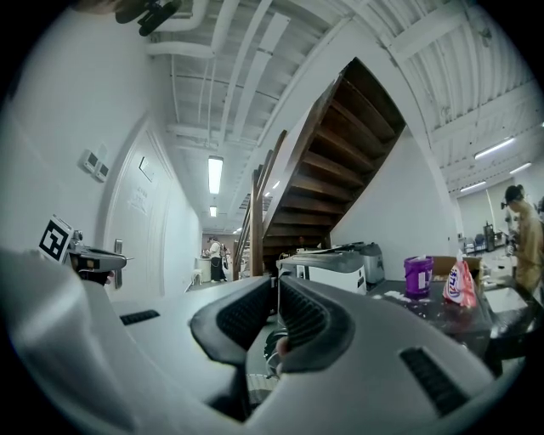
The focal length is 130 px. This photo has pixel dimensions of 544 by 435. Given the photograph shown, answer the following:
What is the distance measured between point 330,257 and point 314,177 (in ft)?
3.112

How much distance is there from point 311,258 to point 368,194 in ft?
4.482

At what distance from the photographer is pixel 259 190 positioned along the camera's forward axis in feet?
5.707

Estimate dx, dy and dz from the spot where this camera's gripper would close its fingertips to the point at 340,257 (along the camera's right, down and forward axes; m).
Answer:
(0.430, 0.236, 0.686)

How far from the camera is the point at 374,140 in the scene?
112.5 centimetres

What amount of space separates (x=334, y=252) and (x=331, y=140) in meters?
0.984

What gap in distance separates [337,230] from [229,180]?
7.793 feet

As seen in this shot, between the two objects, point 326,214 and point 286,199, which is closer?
point 286,199

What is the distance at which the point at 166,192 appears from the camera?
4.488ft

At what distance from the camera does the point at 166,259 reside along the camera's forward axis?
1.514m

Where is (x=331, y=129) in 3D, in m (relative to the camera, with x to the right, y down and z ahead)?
(0.516, -0.833, 1.054)

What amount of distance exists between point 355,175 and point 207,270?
454.9 cm

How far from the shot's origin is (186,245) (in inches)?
104.25

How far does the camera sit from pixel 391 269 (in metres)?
1.204

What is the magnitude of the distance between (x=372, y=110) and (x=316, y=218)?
5.060 feet

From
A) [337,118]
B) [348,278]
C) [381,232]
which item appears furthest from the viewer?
[381,232]

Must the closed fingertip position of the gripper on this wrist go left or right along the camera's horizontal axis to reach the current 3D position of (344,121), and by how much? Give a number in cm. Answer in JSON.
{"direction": "right", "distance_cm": 62.5}

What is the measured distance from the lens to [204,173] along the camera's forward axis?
2336mm

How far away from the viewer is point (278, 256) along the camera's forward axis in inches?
84.55

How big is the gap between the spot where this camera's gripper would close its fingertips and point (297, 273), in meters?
0.886

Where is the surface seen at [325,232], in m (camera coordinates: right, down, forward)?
(0.875, 0.312, 2.236)

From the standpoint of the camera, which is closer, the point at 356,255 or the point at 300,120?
the point at 356,255

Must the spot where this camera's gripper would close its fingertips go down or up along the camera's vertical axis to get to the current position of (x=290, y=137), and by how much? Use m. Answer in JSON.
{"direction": "up", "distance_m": 0.919}

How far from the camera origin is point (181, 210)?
2.195 m

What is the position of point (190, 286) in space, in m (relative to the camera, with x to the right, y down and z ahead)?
(-2.388, 1.966, 2.846)

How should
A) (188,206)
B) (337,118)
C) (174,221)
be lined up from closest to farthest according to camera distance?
(337,118), (174,221), (188,206)
